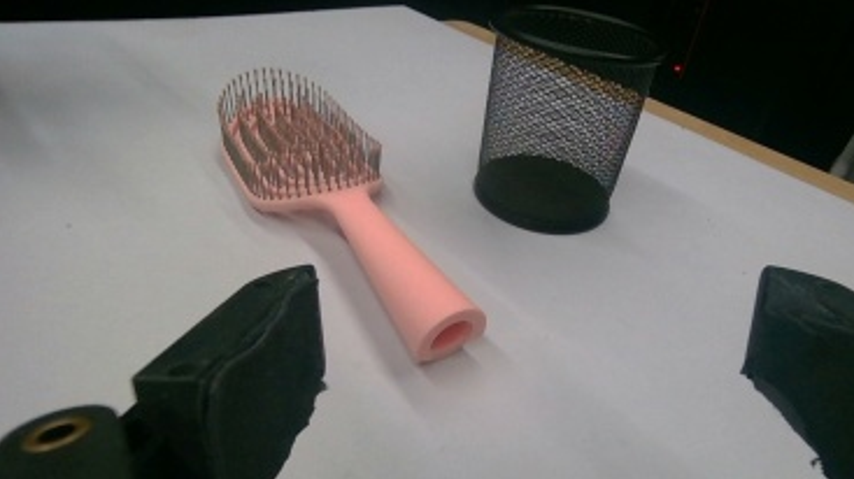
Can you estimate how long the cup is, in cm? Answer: 12.8 cm
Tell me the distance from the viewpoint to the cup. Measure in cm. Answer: 22.5 cm
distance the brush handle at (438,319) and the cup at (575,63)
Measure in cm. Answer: 13.1 cm
